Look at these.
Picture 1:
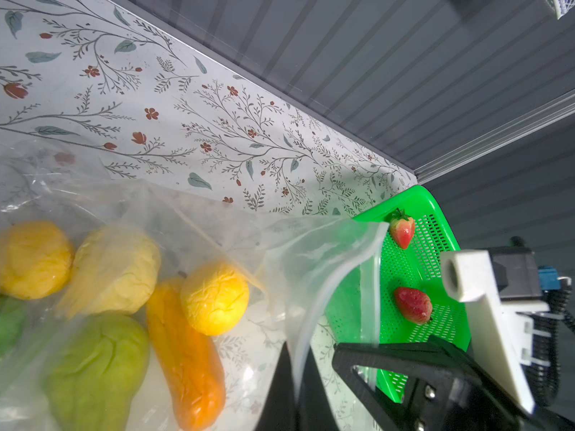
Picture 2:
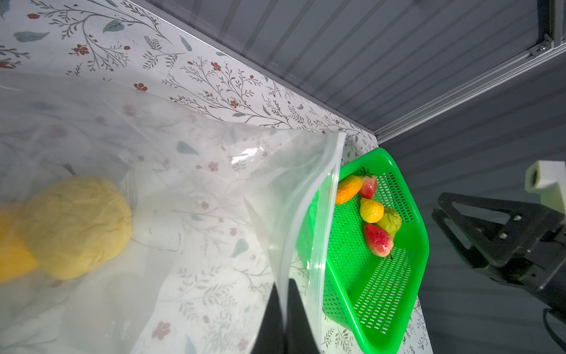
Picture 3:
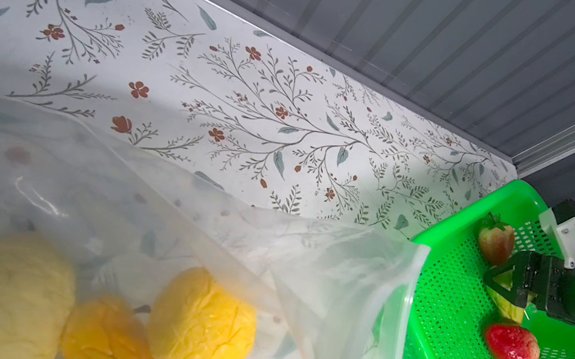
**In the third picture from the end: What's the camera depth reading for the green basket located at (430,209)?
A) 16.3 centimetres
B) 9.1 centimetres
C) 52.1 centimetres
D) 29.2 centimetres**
C

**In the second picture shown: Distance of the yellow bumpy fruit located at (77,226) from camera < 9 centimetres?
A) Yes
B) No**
B

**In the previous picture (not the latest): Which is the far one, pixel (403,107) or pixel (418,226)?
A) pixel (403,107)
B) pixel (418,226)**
A

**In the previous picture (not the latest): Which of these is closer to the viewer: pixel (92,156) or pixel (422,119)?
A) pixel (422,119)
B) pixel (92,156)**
B

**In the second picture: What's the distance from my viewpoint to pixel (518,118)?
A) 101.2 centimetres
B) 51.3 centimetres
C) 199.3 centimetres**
B

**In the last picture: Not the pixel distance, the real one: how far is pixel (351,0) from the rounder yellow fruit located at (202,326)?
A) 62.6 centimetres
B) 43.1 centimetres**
B

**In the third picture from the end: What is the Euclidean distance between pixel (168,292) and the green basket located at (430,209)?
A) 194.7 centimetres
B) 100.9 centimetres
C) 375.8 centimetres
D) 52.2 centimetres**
D

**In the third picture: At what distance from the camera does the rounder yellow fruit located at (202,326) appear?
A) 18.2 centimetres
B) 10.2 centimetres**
A

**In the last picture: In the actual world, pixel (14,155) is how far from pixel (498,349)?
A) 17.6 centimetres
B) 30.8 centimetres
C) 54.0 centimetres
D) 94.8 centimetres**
C

